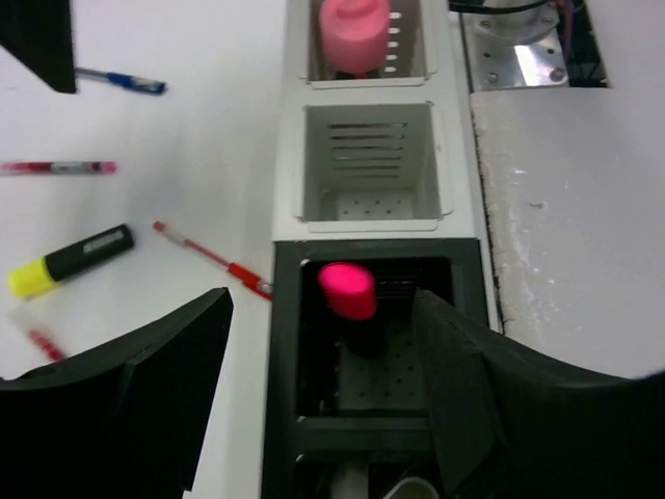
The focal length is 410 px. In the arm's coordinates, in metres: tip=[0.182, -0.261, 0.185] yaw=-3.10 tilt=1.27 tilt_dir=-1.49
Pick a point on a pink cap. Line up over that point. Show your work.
Pink cap: pixel (354, 25)
Going straight down, the gripper lands at: (356, 359)
Error right in the image ≈ 0.015 m
Error up in the image ≈ 0.173 m
Image right, in the arm's axes = (cos(yaw), sin(yaw)) = (cos(-3.10), sin(-3.10)) = (-0.999, -0.042)
Image up, in the arm's axes = (-sin(yaw), cos(yaw)) = (0.042, -0.999)
Move = error right × image right + error up × image up = 0.015 × (-0.999, -0.042) + 0.173 × (0.042, -0.999) = (-0.008, -0.173) m
Goal = tip + move = (0.182, -0.261) + (-0.008, -0.173) = (0.174, -0.434) m
Length of the move = √((-0.008)² + (-0.173)²) = 0.173 m
Lined up before the move (within 0.02 m)? 0.173 ≥ 0.02, so no
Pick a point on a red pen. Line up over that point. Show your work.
Red pen: pixel (241, 272)
Going straight down, the gripper lands at: (356, 359)
Error right in the image ≈ -0.095 m
Error up in the image ≈ 0.074 m
Image right, in the arm's axes = (cos(yaw), sin(yaw)) = (cos(-3.10), sin(-3.10)) = (-0.999, -0.042)
Image up, in the arm's axes = (-sin(yaw), cos(yaw)) = (0.042, -0.999)
Move = error right × image right + error up × image up = -0.095 × (-0.999, -0.042) + 0.074 × (0.042, -0.999) = (0.098, -0.070) m
Goal = tip + move = (0.182, -0.261) + (0.098, -0.070) = (0.280, -0.331) m
Length of the move = √(0.098² + (-0.070)²) = 0.120 m
Lined up before the move (within 0.02 m)? 0.120 ≥ 0.02, so no
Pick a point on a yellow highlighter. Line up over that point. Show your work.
Yellow highlighter: pixel (43, 274)
Going straight down, the gripper lands at: (356, 359)
Error right in the image ≈ -0.265 m
Error up in the image ≈ 0.075 m
Image right, in the arm's axes = (cos(yaw), sin(yaw)) = (cos(-3.10), sin(-3.10)) = (-0.999, -0.042)
Image up, in the arm's axes = (-sin(yaw), cos(yaw)) = (0.042, -0.999)
Move = error right × image right + error up × image up = -0.265 × (-0.999, -0.042) + 0.075 × (0.042, -0.999) = (0.268, -0.064) m
Goal = tip + move = (0.182, -0.261) + (0.268, -0.064) = (0.450, -0.325) m
Length of the move = √(0.268² + (-0.064)²) = 0.276 m
Lined up before the move (within 0.02 m)? 0.276 ≥ 0.02, so no
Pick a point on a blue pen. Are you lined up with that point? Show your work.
Blue pen: pixel (130, 82)
Going straight down, the gripper lands at: (356, 359)
Error right in the image ≈ -0.225 m
Error up in the image ≈ 0.283 m
Image right, in the arm's axes = (cos(yaw), sin(yaw)) = (cos(-3.10), sin(-3.10)) = (-0.999, -0.042)
Image up, in the arm's axes = (-sin(yaw), cos(yaw)) = (0.042, -0.999)
Move = error right × image right + error up × image up = -0.225 × (-0.999, -0.042) + 0.283 × (0.042, -0.999) = (0.237, -0.273) m
Goal = tip + move = (0.182, -0.261) + (0.237, -0.273) = (0.419, -0.534) m
Length of the move = √(0.237² + (-0.273)²) = 0.362 m
Lined up (within 0.02 m)? 0.362 ≥ 0.02, so no
